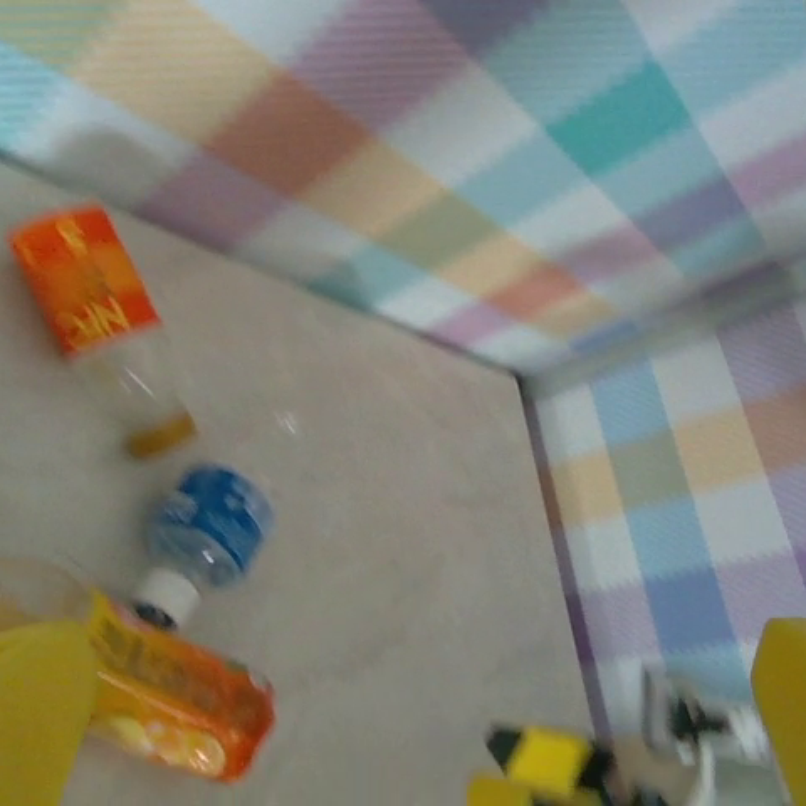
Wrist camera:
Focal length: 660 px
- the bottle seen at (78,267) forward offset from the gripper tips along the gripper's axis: 0.299 meters
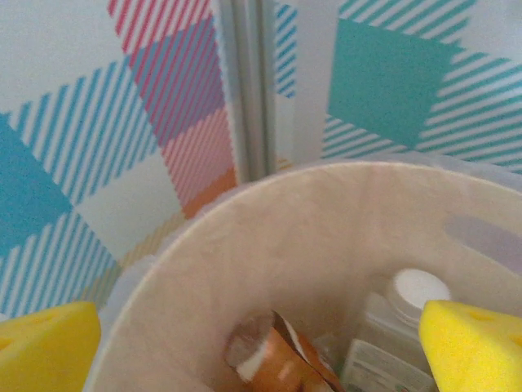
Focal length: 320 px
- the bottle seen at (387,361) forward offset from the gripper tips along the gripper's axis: 0.101 meters
